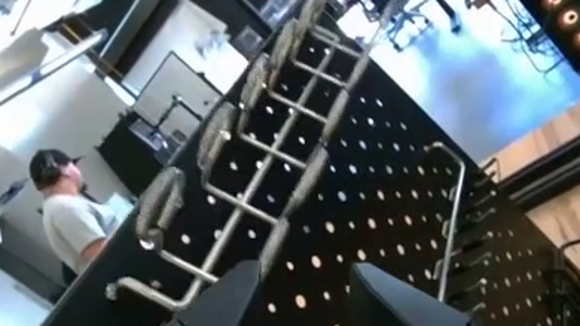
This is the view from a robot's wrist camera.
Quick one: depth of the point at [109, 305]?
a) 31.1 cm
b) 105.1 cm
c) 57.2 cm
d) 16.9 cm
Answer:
d
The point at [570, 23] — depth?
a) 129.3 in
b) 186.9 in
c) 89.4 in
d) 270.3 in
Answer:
c
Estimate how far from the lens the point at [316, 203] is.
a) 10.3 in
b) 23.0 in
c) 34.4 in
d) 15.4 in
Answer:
a
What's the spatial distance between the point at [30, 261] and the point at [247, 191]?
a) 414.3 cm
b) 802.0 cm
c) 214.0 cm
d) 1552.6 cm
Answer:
a
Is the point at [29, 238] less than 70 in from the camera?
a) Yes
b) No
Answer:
b
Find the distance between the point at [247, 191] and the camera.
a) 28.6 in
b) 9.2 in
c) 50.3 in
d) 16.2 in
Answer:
b
